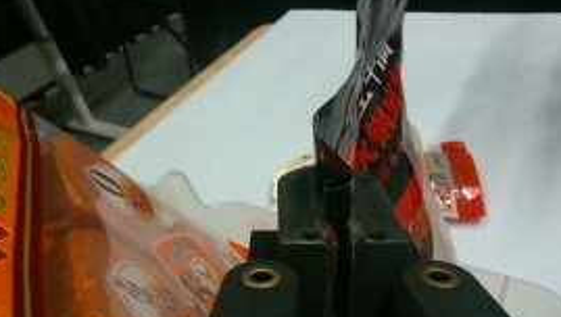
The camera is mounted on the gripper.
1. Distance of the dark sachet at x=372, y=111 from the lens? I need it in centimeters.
12.4 cm
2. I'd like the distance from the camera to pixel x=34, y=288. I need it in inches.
4.5 in
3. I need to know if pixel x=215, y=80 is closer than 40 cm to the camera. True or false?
False
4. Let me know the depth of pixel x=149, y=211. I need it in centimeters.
20.9 cm
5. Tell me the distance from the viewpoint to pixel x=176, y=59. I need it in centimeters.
235.7 cm
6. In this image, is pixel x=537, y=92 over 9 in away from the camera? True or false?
True
